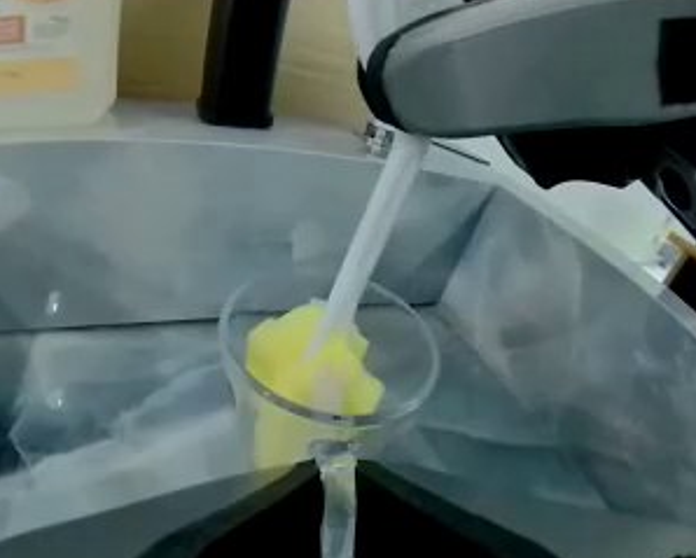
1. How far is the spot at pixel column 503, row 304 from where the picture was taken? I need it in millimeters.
275mm
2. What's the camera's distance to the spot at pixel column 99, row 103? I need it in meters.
0.171m
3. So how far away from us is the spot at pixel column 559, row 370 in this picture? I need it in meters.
0.232m
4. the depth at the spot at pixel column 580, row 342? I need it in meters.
0.218m
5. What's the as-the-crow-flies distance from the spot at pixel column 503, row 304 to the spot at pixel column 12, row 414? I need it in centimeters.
35.1cm
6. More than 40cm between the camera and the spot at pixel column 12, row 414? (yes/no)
no
